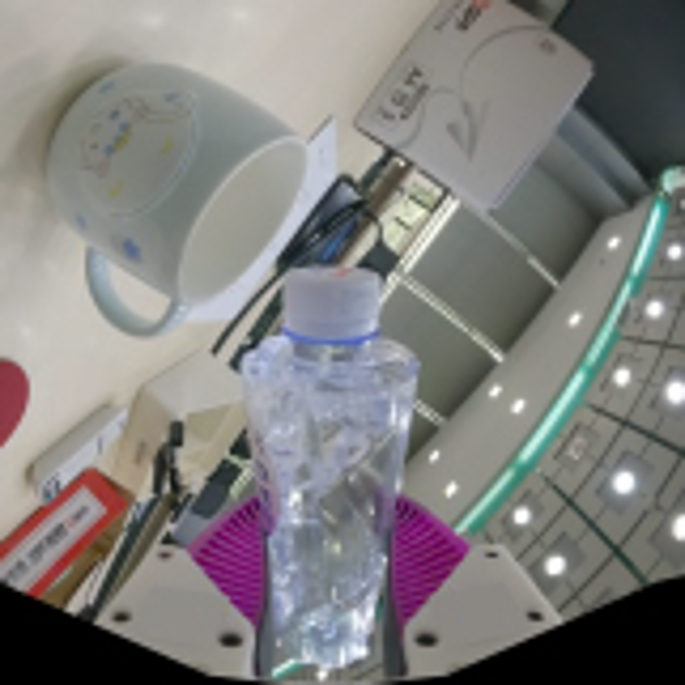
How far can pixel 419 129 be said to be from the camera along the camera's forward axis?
42.4cm

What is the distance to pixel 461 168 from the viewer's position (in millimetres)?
432

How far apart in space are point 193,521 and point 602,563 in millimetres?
4177

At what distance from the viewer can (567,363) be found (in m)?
3.420

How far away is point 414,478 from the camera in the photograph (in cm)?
508.3

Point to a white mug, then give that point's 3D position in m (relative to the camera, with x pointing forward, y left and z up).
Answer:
(193, 197), at (0.098, 0.044, 0.043)

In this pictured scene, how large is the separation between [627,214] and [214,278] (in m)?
5.425

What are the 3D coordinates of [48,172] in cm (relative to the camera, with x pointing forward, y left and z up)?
(10.2, 11.9, 7.1)

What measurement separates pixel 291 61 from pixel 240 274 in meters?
0.195

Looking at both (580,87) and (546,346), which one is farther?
(546,346)

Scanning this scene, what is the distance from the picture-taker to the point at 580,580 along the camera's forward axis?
1.547 metres

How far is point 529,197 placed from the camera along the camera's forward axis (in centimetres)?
453.8

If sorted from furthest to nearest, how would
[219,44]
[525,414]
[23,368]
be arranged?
[525,414] → [23,368] → [219,44]

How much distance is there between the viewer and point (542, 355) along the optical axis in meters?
4.076

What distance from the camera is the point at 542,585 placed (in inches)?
72.21

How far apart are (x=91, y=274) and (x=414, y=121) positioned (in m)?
0.432

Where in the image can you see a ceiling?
(682, 346)

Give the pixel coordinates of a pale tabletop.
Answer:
(65,48)

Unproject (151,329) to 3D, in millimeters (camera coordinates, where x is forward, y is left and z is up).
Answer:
(156, 89, 6)

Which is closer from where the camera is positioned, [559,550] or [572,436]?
[559,550]

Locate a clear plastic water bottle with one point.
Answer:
(333, 474)

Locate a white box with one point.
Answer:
(482,78)
